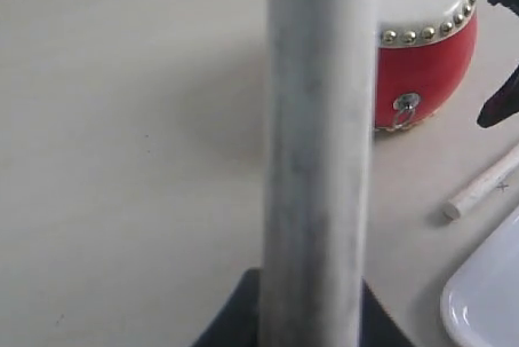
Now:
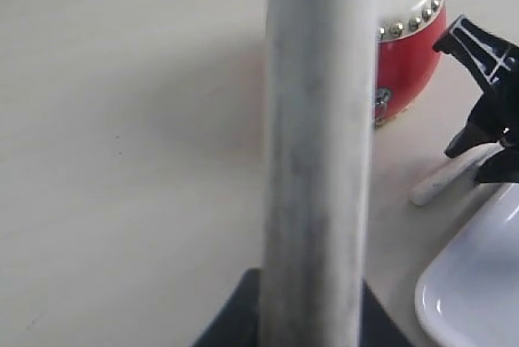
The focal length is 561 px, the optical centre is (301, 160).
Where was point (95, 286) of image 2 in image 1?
[122, 284]
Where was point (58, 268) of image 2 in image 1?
[87, 265]
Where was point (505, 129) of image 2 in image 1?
moved
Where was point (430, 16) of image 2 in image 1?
[462, 21]
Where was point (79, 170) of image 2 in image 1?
[108, 168]
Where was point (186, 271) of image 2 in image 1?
[212, 272]
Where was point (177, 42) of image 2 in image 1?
[206, 44]
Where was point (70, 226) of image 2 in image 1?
[99, 223]
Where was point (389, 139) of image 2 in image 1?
[416, 144]
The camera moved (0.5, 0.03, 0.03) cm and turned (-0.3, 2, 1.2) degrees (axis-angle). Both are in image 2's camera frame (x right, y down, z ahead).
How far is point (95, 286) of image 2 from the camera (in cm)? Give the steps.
In image 1: (122, 284)
Lens distortion: small
Corrected for the turn = (122, 284) rotated by (0.3, -2, -1.2) degrees = (103, 286)
Disparity in x = 103 - 95 = 8 px, too small to triangulate
Estimated depth ≈ 37.3 cm
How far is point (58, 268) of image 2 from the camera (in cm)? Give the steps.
In image 1: (87, 265)
Lens distortion: small
Corrected for the turn = (87, 265) rotated by (0.3, -2, -1.2) degrees = (67, 268)
Disparity in x = 67 - 58 = 9 px, too small to triangulate
Estimated depth ≈ 38.1 cm
